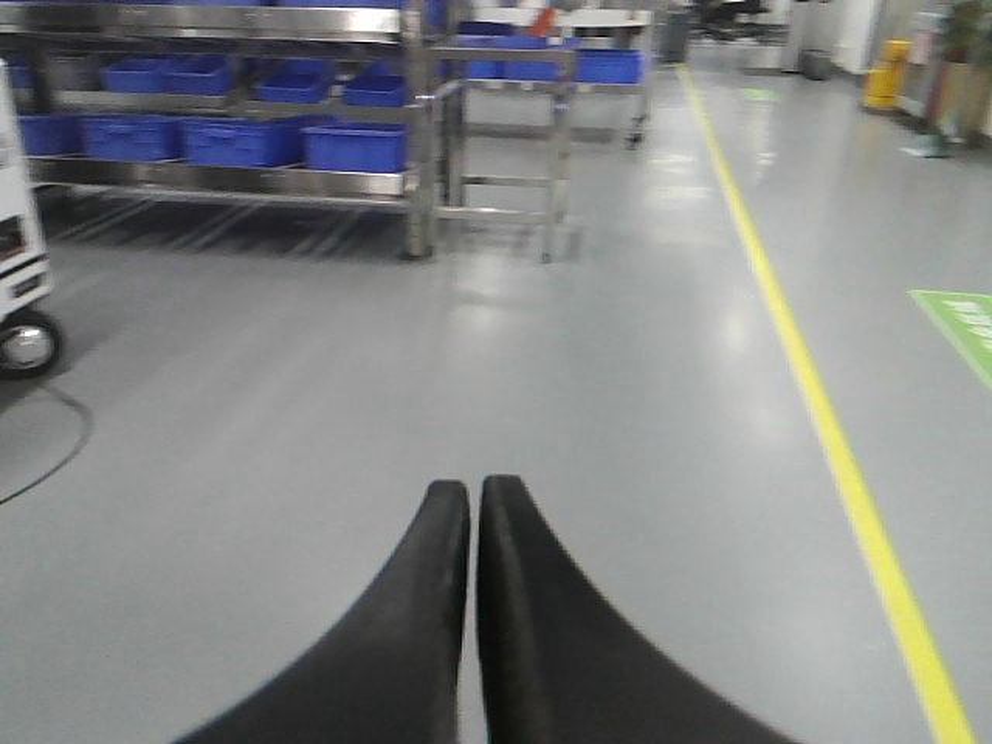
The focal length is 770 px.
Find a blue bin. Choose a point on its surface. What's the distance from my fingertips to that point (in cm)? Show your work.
Where the fingertips would meet: pixel (480, 529), depth ≈ 12.0 cm
Blue bin: pixel (360, 148), depth ≈ 279.4 cm
Forward = object depth - fingertip depth = 279.4 - 12.0 = 267.4 cm
Right of the fingertips ≈ -42.9 cm
Down from the fingertips ≈ -72.2 cm
Total distance = √(forward² + right² + down²) = √(267.4² + (-42.9)² + (-72.2)²) = 280.3 cm
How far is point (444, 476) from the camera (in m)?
1.71
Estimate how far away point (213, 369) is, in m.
2.17
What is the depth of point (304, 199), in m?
2.93
